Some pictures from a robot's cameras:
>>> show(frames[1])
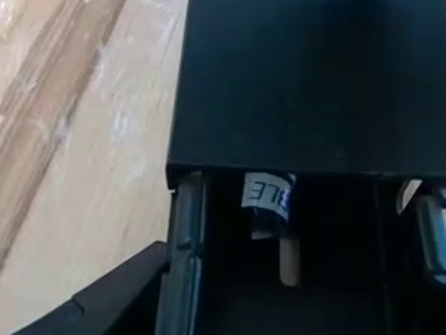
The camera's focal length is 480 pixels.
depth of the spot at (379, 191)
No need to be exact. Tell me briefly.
The depth is 9 centimeters.
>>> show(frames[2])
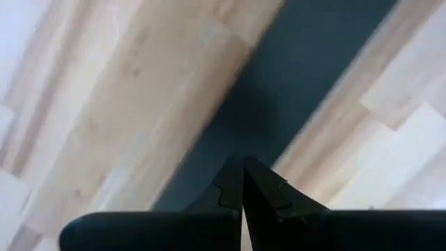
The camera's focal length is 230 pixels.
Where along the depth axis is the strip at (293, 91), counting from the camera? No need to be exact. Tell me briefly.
Its depth is about 17 centimeters.
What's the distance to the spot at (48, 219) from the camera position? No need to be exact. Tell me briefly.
Roughly 19 centimeters.
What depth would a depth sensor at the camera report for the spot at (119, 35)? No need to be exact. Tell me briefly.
I'd say 16 centimeters.
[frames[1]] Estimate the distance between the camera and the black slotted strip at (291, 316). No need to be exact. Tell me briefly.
9 centimeters from the camera.
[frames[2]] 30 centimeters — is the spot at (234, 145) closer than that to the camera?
Yes
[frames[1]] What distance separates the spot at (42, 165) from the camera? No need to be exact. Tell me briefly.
I'd estimate 13 centimeters.
